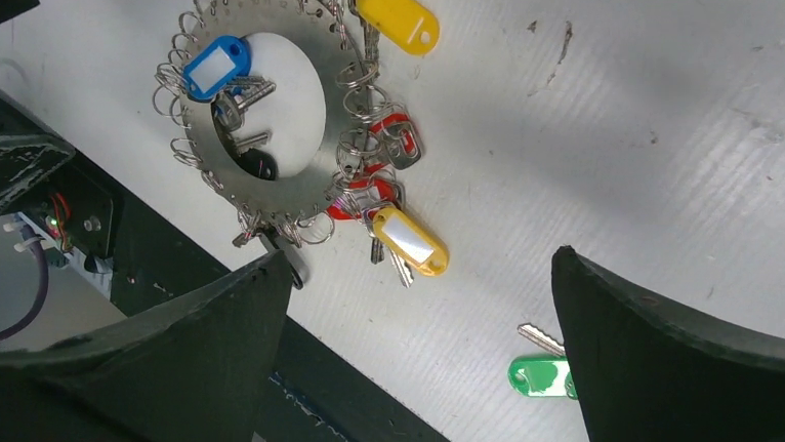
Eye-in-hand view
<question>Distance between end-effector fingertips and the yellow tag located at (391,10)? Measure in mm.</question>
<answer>131</answer>
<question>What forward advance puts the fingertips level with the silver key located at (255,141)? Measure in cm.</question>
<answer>12.6</answer>
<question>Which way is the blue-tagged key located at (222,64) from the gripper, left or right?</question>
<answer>left</answer>
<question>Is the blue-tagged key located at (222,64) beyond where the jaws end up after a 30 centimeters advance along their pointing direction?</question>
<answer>no</answer>
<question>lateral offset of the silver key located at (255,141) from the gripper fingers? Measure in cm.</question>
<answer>left 10.5</answer>
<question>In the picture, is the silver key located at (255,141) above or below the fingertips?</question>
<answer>above</answer>
